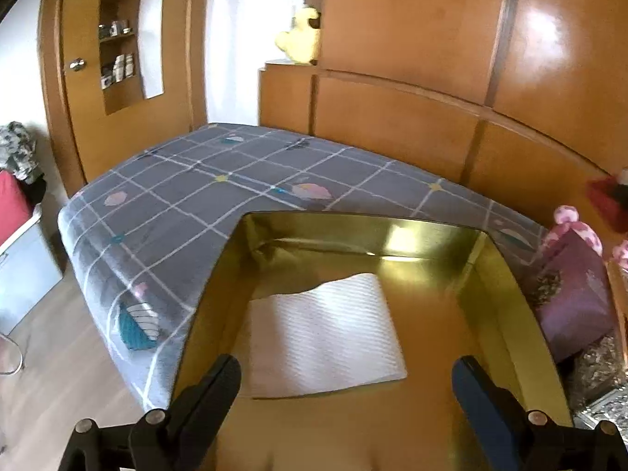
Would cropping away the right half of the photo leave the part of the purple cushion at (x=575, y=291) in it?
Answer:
no
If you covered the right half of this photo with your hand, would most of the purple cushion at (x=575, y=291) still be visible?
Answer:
no
